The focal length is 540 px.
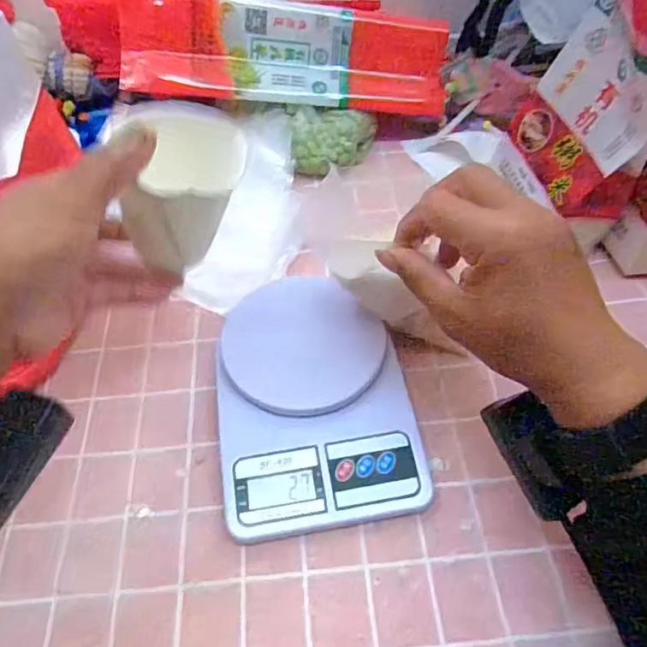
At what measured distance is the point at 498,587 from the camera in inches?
13.12

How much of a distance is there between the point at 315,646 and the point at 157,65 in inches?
20.94

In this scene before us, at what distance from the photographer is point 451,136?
22.58 inches

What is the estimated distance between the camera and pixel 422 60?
1.837 ft

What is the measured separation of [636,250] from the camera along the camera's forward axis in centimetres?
45.5

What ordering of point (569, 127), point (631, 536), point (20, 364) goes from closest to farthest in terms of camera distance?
point (631, 536), point (20, 364), point (569, 127)

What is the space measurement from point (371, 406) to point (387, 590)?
0.390ft

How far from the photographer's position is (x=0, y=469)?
260 mm

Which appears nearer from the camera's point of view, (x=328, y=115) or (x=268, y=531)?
(x=268, y=531)

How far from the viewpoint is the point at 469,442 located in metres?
0.39

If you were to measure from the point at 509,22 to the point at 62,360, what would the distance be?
1.826 feet

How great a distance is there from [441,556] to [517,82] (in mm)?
473

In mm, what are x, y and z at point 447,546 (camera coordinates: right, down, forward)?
(80, 145, 348)

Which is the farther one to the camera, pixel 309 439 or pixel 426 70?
pixel 426 70

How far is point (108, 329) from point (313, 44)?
351mm

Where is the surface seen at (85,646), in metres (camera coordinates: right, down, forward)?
(-0.142, 0.193, 0.319)

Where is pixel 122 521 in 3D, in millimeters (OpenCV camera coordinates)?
(-135, 133, 360)

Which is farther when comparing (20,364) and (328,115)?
(328,115)

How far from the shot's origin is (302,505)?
1.155 feet

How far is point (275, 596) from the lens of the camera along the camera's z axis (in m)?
0.34

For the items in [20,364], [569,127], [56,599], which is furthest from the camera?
[569,127]

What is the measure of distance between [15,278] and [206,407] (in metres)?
0.19

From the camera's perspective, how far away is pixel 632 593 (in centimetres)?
29.2
